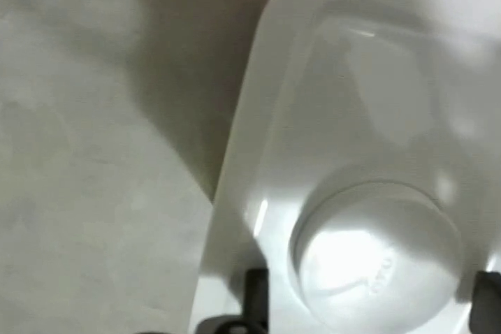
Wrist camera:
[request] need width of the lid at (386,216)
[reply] Measured across, the lid at (386,216) comes to 5.2 centimeters.
